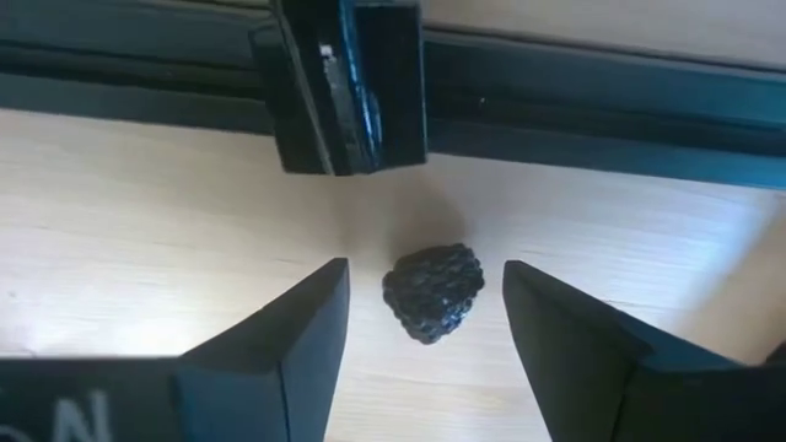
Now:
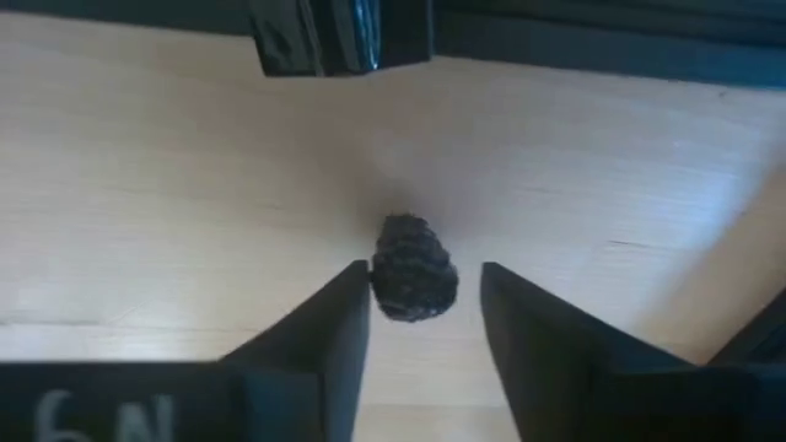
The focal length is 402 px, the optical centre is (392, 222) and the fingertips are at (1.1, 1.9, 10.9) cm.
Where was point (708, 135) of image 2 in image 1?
[694, 211]
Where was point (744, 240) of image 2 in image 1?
[735, 301]
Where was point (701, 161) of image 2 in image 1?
[689, 232]
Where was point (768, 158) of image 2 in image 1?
[753, 231]
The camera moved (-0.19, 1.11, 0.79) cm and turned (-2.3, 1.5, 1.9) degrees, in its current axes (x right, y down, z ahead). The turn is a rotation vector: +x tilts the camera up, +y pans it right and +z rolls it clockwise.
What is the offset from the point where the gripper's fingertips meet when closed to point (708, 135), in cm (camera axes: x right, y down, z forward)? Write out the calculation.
Match in image 1: (694, 211)
Lens distortion: small
Without the rotation = (694, 211) rotated by (2.3, -1.5, -1.9) degrees = (678, 186)
Parallax in y = 186 - 135 = 51 px
Pixels from centre = 186 - 222 = -36 px
Depth = (focal length * move down - pixels from centre * move ahead) / parallax = (402 * 1.11 - (-36) * 0.79) / 51 = (446.22 - (-28.44)) / 51 = 474.66 / 51 = 9.3 cm
Right of the camera = (x - centre x) * depth / focal length = (708 - 392) * 9.3 / 402 = 7.3 cm
Down from the camera = (y - centre y) * depth / focal length = (135 - 222) * 9.3 / 402 = -2.0 cm
From the fingertips = (right, down, depth) - fingertips = (7.3, -2.0, 9.3) - (1.1, 1.9, 10.9) = (6.2, -3.9, -1.6) cm
Would the fingertips close on that exact spot? no
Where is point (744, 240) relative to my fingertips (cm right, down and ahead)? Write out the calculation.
Match in image 1: (735, 301)
Lens distortion: small
Without the rotation = (735, 301) rotated by (2.3, -1.5, -1.9) degrees = (717, 272)
Parallax in y = 272 - 240 = 32 px
Pixels from centre = 272 - 222 = 50 px
Depth = (focal length * move down - pixels from centre * move ahead) / parallax = (402 * 1.11 - 50 * 0.79) / 32 = (446.22 - 39.5) / 32 = 406.72 / 32 = 12.7 cm
Right of the camera ~ 11.3 cm
Down from the camera ~ 0.6 cm
From the fingertips = (right, down, depth) - fingertips = (11.3, 0.6, 12.7) - (1.1, 1.9, 10.9) = (10.2, -1.3, 1.8) cm
Would the fingertips close on that exact spot? no
